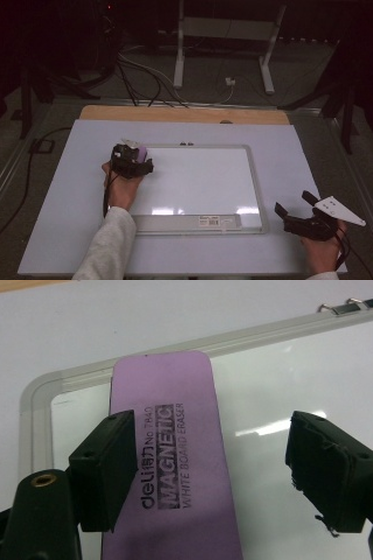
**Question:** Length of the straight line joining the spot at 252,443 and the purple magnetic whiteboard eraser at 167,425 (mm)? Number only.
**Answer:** 50

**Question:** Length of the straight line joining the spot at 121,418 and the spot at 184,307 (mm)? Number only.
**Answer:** 146

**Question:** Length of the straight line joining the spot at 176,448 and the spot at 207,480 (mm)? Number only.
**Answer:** 26

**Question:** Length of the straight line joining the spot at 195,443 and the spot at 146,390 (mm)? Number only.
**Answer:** 32

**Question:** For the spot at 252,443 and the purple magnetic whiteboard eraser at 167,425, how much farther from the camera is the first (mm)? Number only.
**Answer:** 20

